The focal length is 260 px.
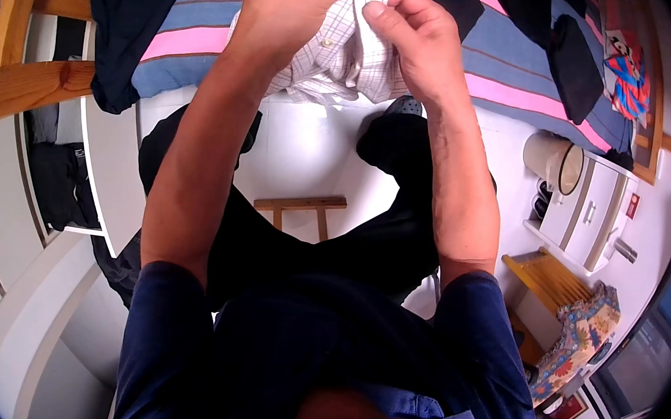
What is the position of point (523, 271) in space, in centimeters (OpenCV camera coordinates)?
(101.1, 34.8, 107.6)

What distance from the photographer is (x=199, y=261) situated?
25.0cm

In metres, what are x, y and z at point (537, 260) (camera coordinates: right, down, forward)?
(1.179, 0.314, 1.126)

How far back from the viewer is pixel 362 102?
734 mm

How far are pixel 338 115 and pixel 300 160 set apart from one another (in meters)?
0.188

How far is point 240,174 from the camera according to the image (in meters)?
0.791

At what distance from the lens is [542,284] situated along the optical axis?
3.187ft

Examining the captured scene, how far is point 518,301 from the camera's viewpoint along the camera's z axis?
137.8cm

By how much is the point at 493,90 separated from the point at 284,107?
574 mm

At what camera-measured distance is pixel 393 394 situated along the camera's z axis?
14.7 centimetres

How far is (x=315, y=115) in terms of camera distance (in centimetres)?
74.5

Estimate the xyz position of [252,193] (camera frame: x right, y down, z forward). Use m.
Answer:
(-0.276, -0.051, 0.823)

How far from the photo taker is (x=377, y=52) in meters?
0.208

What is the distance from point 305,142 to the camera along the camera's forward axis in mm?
780
